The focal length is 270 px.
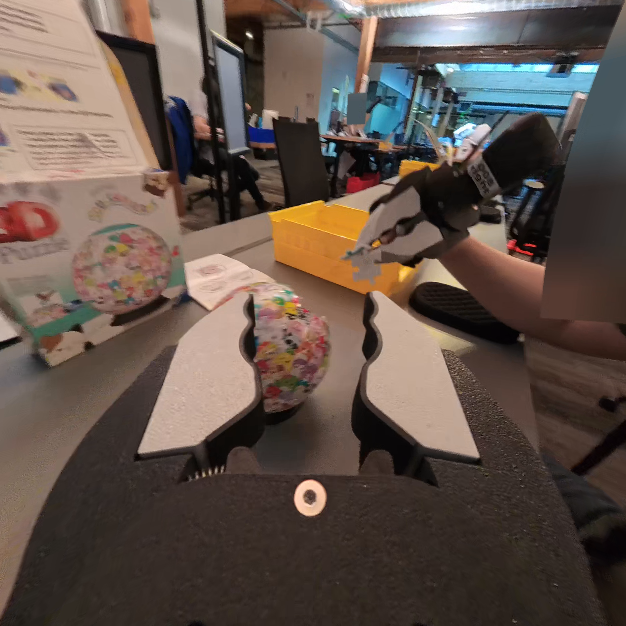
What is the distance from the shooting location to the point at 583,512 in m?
0.310

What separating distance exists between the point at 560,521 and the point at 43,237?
38.9 centimetres

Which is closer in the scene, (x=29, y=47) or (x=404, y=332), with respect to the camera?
(x=404, y=332)

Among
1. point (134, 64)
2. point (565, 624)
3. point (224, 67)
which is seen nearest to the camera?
point (565, 624)

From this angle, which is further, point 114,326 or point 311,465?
point 114,326

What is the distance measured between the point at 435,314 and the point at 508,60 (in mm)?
7280

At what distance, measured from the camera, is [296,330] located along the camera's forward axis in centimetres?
22.3

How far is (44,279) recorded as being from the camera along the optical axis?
0.891 feet

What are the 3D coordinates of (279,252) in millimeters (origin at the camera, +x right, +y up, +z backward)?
(-72, 132, -580)

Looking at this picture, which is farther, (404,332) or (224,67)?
(224,67)

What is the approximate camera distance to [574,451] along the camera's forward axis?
107.2cm

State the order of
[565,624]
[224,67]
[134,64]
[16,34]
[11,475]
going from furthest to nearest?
[224,67]
[134,64]
[16,34]
[11,475]
[565,624]

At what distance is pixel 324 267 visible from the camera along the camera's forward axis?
0.532 m

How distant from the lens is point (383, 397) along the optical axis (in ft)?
0.243

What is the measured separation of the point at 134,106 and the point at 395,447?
0.554 meters

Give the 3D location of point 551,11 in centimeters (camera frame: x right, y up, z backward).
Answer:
(352.3, 446.0, -390.2)

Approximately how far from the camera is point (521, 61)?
4828 millimetres

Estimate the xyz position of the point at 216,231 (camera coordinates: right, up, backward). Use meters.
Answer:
(-0.262, 0.223, -0.721)

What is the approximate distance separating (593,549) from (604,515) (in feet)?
0.226

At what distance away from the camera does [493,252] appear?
1.227 feet

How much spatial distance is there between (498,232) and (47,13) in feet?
4.438

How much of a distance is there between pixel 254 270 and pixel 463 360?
16.10 inches

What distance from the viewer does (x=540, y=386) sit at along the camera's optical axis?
53.11 inches
